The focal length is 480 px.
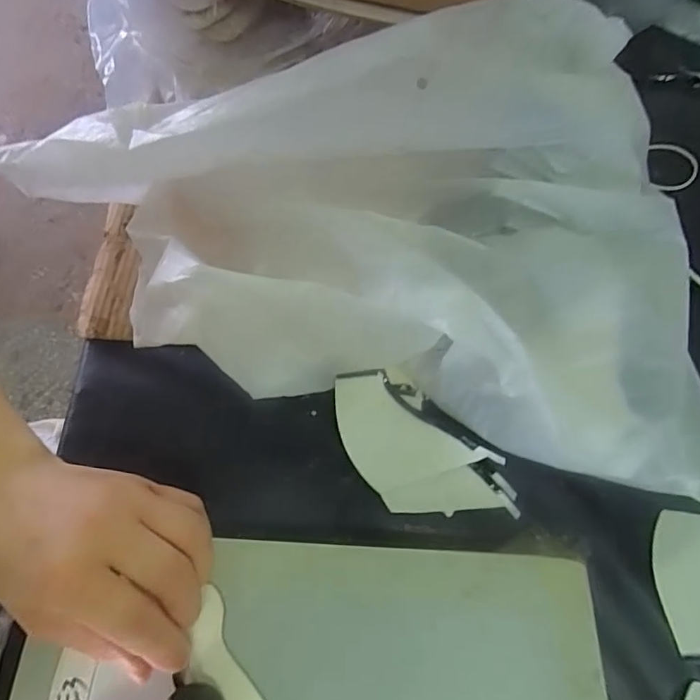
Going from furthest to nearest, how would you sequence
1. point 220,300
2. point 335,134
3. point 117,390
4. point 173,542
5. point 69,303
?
point 69,303
point 117,390
point 335,134
point 220,300
point 173,542

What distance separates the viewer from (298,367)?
0.297 m

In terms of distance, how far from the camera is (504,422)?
27.9cm

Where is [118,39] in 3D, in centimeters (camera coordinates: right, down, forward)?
(-20.5, -27.5, 39.4)

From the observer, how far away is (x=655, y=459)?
257 millimetres

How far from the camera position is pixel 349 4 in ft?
1.075

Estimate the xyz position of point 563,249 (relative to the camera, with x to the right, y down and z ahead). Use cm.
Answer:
(12.6, -6.1, 28.9)

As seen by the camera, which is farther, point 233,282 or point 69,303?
point 69,303

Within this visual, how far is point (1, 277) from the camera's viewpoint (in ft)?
3.783

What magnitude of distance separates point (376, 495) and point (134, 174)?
0.248 metres

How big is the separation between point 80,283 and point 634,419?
122.3 centimetres

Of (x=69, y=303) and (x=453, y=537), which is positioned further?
(x=69, y=303)

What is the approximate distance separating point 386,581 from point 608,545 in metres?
0.130

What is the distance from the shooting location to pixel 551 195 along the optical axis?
0.294 metres

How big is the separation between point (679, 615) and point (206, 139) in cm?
36.8

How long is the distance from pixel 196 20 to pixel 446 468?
420mm

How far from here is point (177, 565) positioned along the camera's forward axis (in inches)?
8.94

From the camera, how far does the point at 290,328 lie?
0.899ft

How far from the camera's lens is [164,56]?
37.4 cm

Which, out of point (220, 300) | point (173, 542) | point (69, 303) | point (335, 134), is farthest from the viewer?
point (69, 303)

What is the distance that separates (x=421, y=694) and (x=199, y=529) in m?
0.135

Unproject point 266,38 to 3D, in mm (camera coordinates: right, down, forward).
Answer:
(-72, -268, 388)

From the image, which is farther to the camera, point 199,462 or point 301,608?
point 199,462
